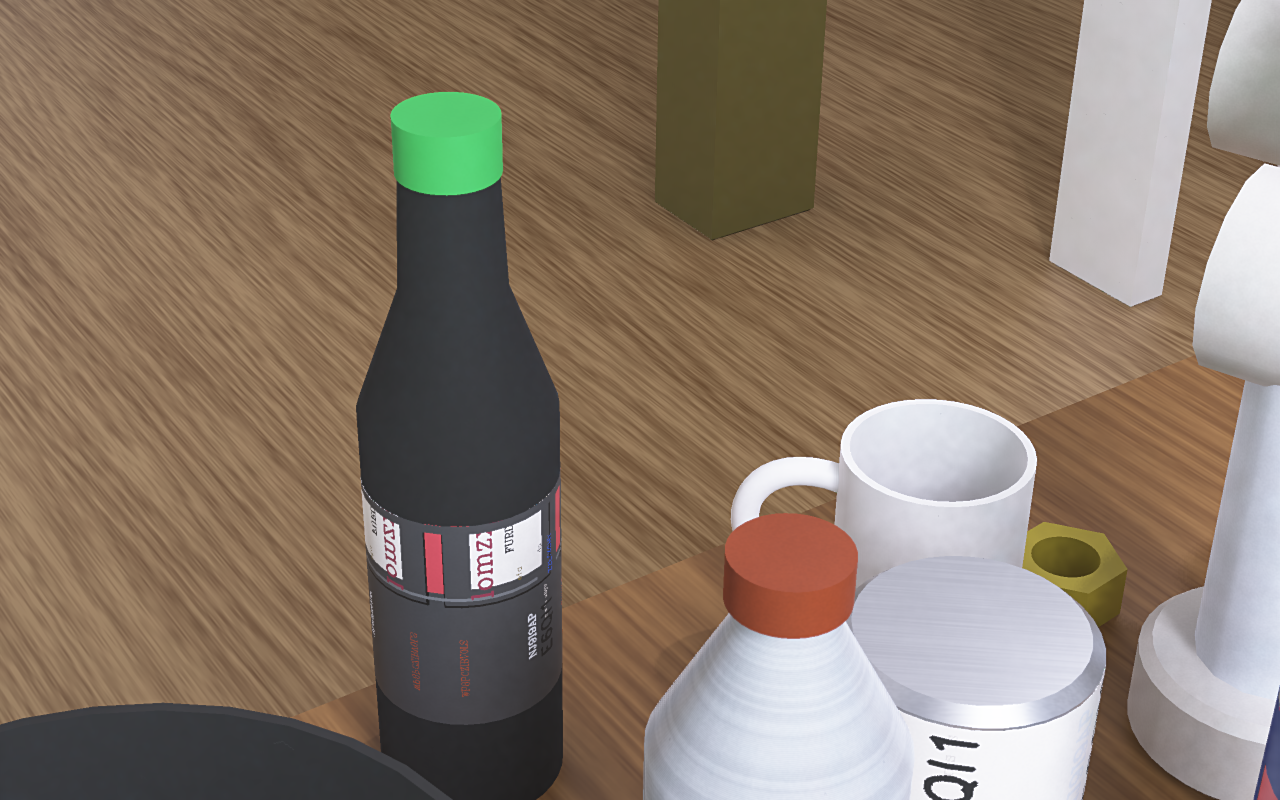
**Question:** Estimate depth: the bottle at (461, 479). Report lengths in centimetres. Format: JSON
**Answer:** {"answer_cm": 58.1}

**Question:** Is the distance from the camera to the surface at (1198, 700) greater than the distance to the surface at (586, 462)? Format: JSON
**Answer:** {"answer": false}

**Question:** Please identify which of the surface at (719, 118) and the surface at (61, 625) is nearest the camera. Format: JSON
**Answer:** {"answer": "surface at (61, 625)"}

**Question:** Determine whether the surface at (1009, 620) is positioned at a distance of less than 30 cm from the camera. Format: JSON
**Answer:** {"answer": false}

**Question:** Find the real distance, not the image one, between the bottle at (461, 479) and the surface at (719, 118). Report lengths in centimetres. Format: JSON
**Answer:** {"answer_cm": 167.1}

